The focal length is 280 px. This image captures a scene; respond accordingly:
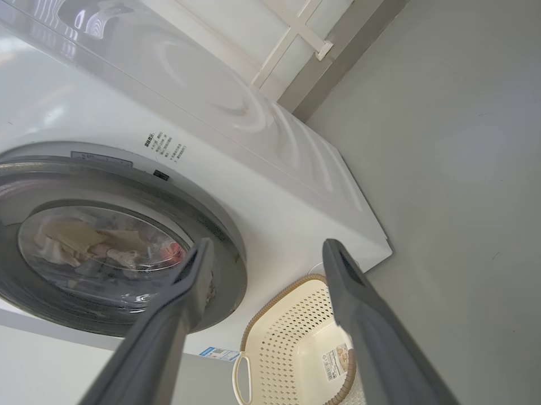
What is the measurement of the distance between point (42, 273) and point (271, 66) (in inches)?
43.34

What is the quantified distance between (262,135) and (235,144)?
119 millimetres

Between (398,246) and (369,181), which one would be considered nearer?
(398,246)

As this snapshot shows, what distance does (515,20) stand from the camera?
1.961 ft

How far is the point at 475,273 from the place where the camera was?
1.442 feet

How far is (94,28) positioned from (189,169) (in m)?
0.217

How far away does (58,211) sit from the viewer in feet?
1.382

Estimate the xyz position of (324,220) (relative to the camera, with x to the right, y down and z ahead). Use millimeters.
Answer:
(91, 31, 466)

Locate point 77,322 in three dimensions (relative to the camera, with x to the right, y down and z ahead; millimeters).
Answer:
(-413, 255, 548)

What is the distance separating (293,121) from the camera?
773mm

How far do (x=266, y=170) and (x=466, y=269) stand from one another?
365 millimetres

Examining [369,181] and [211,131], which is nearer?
[211,131]

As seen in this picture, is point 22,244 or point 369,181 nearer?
point 22,244

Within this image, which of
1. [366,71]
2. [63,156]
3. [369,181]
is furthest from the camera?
[366,71]

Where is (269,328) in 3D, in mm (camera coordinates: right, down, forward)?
(-3, 297, 628)

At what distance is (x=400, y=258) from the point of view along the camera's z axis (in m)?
0.559

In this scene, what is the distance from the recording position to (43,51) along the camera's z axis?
28.2 centimetres

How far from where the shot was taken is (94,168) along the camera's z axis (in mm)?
327

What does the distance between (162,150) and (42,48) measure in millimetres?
155

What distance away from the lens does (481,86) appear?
59.7 cm

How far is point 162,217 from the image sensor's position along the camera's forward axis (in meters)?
0.386

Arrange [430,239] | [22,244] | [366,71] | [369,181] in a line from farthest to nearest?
[366,71] → [369,181] → [430,239] → [22,244]

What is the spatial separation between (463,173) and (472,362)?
33.6 centimetres
